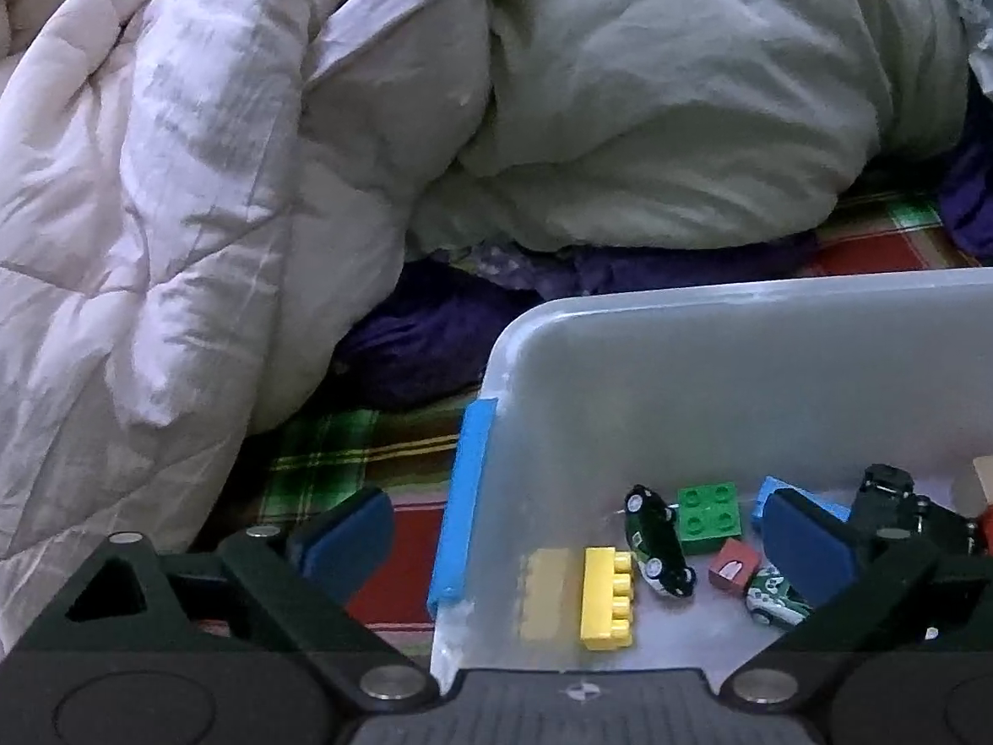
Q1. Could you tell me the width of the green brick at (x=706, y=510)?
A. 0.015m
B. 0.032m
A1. B. 0.032m

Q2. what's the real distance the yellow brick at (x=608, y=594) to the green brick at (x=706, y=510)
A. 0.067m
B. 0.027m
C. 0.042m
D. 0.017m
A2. A. 0.067m

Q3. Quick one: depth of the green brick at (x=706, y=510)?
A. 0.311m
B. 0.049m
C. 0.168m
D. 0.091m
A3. A. 0.311m

